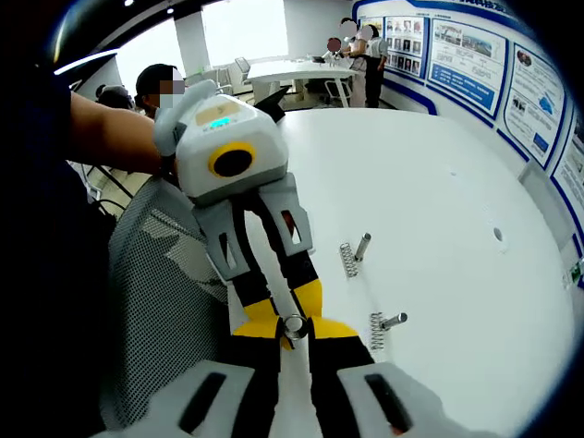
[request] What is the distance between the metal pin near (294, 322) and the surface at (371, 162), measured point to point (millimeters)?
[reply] 425 mm.
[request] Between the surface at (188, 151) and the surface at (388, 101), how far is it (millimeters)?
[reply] 3649 mm.
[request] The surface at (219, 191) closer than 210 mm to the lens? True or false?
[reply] True.
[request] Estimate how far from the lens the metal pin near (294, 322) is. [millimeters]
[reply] 112 mm.
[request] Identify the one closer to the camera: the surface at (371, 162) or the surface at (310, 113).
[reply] The surface at (371, 162).
